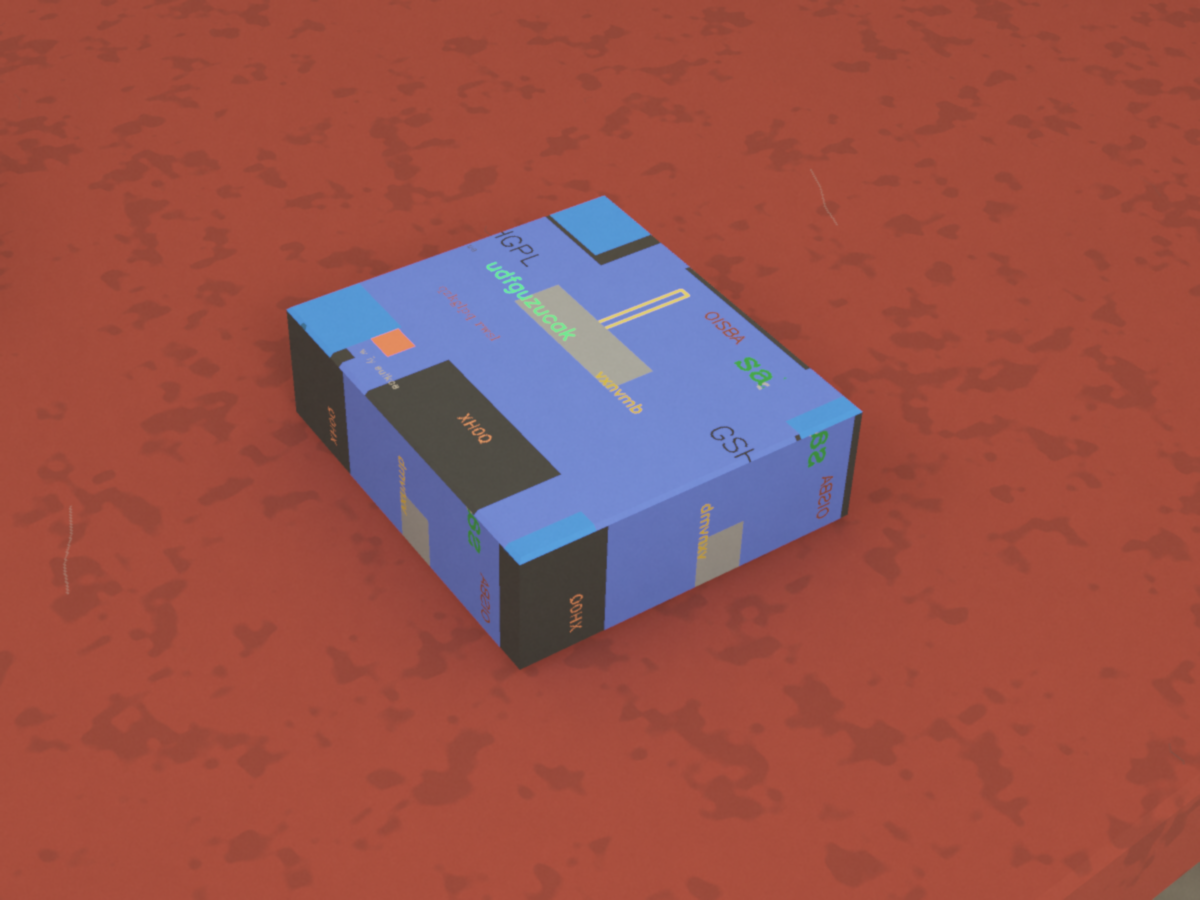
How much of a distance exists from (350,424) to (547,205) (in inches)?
4.14

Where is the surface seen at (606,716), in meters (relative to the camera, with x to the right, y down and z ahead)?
(0.001, 0.046, 0.341)

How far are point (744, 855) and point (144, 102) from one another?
10.46 inches

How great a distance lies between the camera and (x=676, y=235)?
0.452m

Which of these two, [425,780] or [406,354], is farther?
[406,354]

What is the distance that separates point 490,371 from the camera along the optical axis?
0.369m

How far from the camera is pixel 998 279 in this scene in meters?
0.442

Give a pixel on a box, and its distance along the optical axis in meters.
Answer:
[570, 423], 0.358 meters

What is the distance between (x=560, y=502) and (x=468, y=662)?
0.034m

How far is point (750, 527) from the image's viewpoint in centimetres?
36.4

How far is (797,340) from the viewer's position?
423 millimetres

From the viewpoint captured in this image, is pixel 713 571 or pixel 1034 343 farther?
pixel 1034 343

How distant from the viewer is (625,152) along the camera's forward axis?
47.8cm

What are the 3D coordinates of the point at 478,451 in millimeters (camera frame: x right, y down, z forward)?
(-22, 0, 352)

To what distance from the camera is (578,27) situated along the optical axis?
52.4cm

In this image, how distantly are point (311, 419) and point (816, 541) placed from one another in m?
0.103

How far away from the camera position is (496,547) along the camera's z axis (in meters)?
0.337

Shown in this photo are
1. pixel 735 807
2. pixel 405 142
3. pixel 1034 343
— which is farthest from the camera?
pixel 405 142
